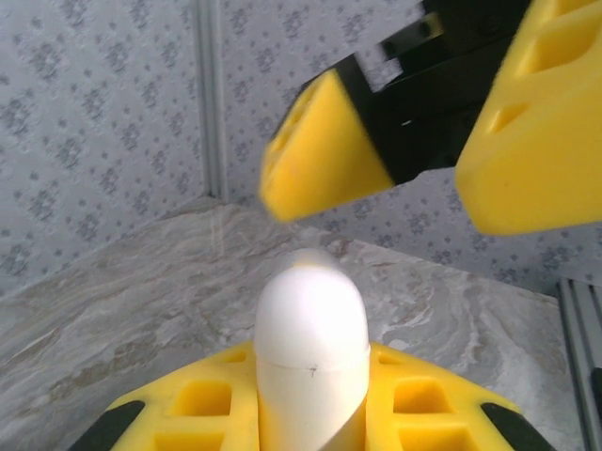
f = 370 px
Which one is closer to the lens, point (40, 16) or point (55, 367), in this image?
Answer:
Point (55, 367).
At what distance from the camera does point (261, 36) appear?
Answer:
71.2cm.
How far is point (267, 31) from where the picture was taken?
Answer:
70.2cm.
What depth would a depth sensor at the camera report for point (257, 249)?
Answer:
66.3cm.
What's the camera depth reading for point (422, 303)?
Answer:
55.5cm.
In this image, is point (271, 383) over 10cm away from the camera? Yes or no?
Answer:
No.
